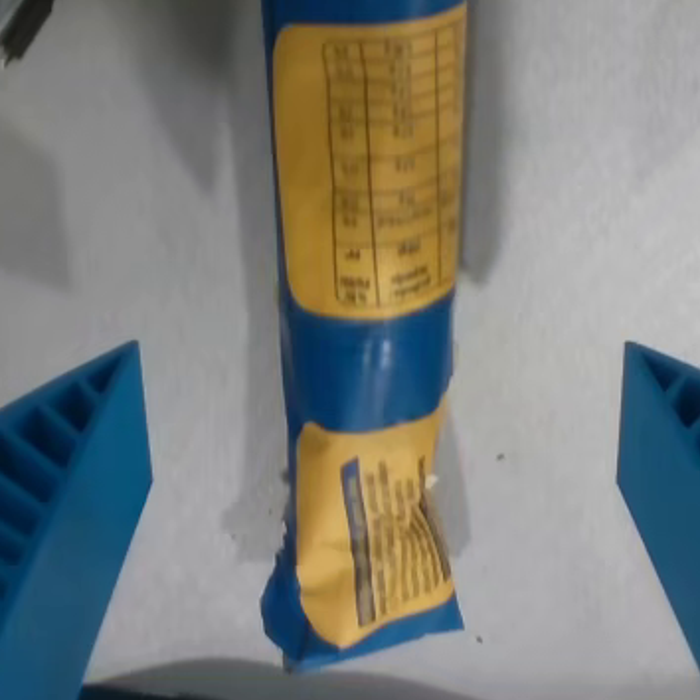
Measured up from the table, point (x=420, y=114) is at 3.7 cm.
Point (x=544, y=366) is 0.0 cm above the table.
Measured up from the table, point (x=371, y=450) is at 3.5 cm.
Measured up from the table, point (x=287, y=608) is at 2.5 cm.
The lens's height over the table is 22.3 cm.
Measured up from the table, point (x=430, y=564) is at 2.7 cm.
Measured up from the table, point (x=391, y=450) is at 3.4 cm.
